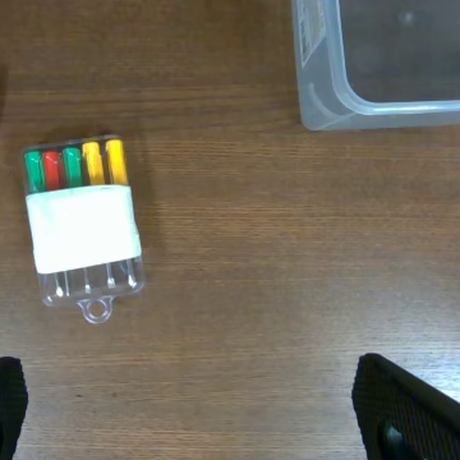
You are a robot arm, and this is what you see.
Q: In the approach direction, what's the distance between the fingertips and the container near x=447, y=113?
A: 0.171 metres
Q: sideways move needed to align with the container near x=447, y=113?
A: Right: 0.146 metres
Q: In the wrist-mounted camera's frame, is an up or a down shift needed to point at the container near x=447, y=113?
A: Up
